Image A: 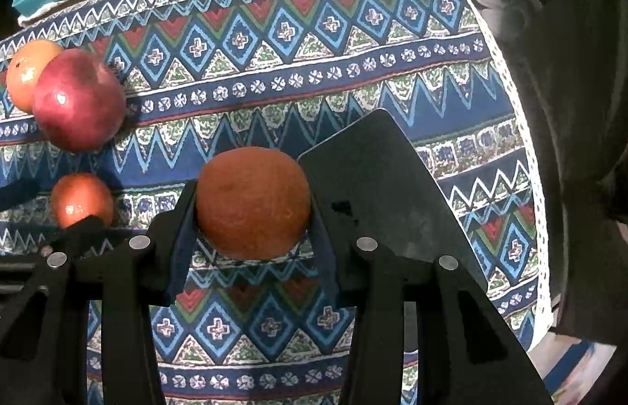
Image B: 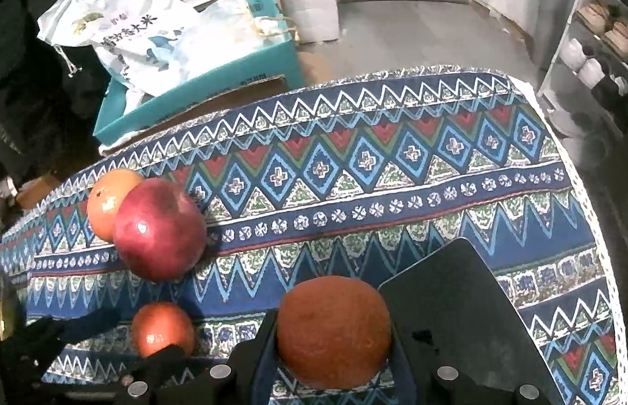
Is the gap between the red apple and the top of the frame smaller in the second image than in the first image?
No.
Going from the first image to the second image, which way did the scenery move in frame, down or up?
Down.
